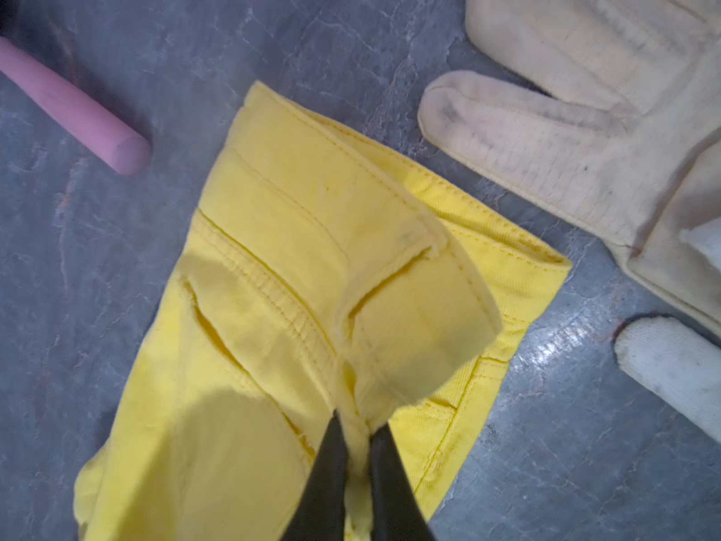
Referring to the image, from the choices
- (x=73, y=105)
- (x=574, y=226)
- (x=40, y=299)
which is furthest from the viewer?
(x=40, y=299)

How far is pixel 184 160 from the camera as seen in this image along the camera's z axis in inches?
7.47

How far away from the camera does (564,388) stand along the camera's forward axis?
0.17 m

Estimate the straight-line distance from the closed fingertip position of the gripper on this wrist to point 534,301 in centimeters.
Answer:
10.4

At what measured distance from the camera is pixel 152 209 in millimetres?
205

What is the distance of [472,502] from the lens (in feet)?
0.65

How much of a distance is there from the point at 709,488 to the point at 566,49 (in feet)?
0.71

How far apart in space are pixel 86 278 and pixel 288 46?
227 mm

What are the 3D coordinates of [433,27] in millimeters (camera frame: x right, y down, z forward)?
(35, -109, 142)

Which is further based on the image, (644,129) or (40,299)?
(40,299)

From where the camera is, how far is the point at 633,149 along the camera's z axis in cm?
12.9

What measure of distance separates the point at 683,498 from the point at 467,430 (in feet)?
0.40

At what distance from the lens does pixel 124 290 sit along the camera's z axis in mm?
228

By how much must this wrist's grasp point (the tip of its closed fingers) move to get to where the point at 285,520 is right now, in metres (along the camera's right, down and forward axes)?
(-0.039, 0.083, 0.077)

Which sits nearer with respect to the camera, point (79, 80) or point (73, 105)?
point (73, 105)

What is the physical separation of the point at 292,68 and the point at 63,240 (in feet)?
0.73

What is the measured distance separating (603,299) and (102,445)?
15.93 inches

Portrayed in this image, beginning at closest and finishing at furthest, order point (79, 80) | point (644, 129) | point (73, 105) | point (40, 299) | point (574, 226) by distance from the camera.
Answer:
point (644, 129) < point (574, 226) < point (73, 105) < point (79, 80) < point (40, 299)

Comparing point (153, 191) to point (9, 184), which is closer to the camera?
point (153, 191)

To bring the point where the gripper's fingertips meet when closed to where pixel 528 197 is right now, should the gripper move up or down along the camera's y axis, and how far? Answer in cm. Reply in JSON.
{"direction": "up", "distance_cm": 8.0}

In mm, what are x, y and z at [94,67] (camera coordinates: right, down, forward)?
(-172, -123, 189)

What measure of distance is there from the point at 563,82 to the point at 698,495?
209 millimetres

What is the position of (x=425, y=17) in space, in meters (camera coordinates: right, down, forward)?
(0.031, -0.113, 0.142)

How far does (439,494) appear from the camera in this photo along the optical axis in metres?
0.17

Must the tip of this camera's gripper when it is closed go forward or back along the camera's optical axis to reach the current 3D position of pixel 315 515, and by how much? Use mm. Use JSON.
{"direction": "back", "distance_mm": 36}

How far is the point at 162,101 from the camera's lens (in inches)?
7.22

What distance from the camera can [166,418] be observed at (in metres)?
0.20
